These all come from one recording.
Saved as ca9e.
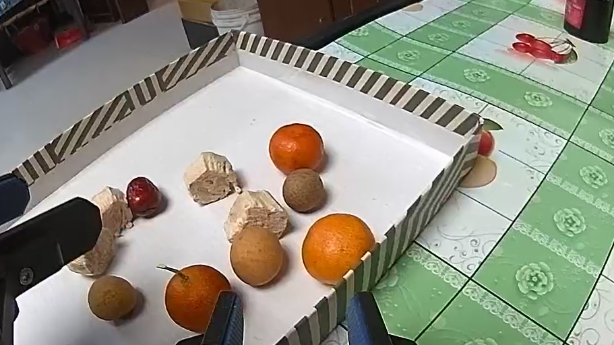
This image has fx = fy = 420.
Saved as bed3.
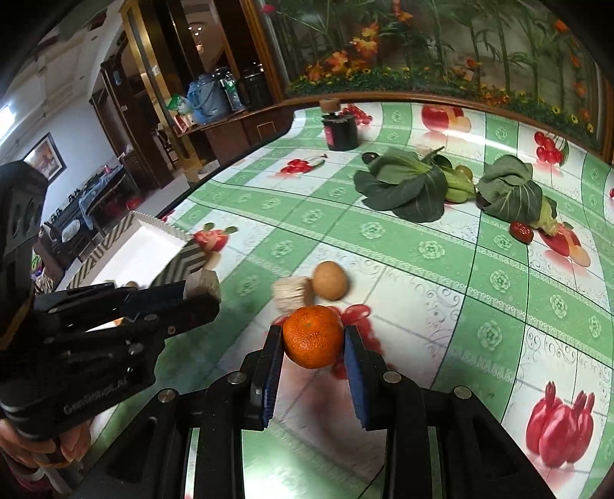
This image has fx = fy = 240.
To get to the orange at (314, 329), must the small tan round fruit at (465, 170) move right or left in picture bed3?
left
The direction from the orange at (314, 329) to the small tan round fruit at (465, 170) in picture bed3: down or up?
up
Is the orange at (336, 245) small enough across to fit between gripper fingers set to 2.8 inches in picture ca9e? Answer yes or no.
yes
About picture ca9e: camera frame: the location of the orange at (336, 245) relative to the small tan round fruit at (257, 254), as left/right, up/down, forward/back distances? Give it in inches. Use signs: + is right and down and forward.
(1.4, -0.2, -0.6)
